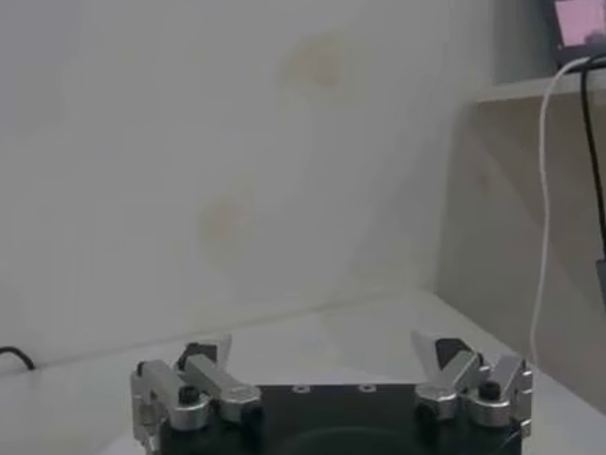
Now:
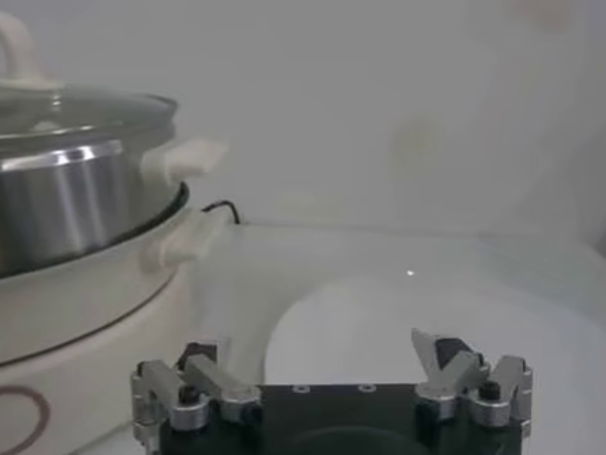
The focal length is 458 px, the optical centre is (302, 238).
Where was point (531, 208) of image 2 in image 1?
[362, 267]
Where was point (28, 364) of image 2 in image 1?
out of view
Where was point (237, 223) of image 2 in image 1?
[31, 369]
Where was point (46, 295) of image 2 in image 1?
out of view
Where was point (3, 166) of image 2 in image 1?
out of view
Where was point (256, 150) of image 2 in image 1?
[36, 275]
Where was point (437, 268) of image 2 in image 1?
[274, 364]
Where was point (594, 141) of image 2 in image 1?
[399, 189]
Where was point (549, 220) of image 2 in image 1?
[384, 275]
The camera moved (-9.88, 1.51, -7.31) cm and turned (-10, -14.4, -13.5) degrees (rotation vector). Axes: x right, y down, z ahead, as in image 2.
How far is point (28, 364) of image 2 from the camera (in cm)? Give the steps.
Match in image 1: out of view, so can't triangulate
Depth by eye ~ 26.1 cm
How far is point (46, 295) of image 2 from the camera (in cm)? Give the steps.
Match in image 1: out of view, so can't triangulate
Depth by eye ~ 25.7 cm
